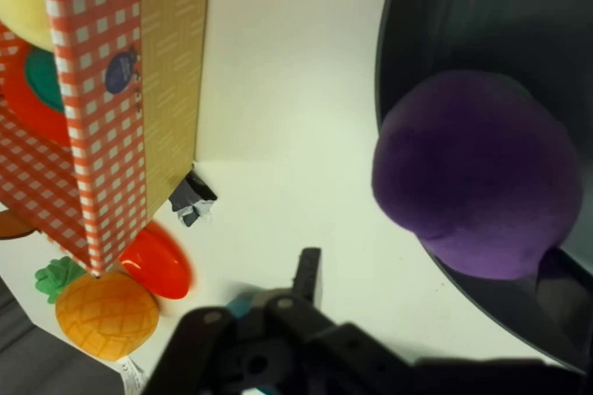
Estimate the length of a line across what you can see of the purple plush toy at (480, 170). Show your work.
Actual size ≈ 6.1 cm
Edges: (420, 240), (538, 104)
Size in the image = √((538 - 420)² + (240 - 104)²) = 180 px
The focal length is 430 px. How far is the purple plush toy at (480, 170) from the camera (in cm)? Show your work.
Distance = focal length × actual size / size in the image = 430 × 6.1 / 180 = 14.6 cm
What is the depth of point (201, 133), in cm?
29.2
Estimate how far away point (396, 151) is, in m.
0.14
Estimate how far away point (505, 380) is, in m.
0.09
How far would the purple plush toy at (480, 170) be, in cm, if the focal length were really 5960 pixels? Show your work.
Distance = focal length × actual size / size in the image = 5960 × 6.1 / 180 = 202.0 cm
